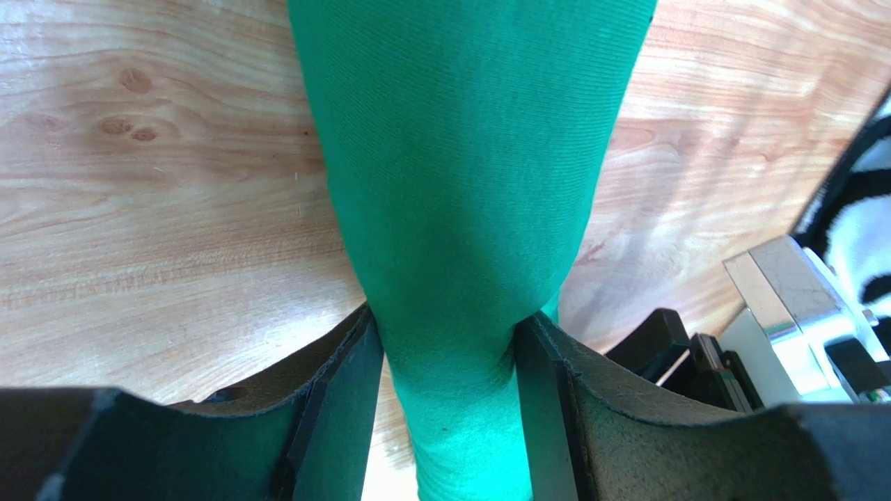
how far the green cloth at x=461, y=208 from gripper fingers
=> about 5.1cm
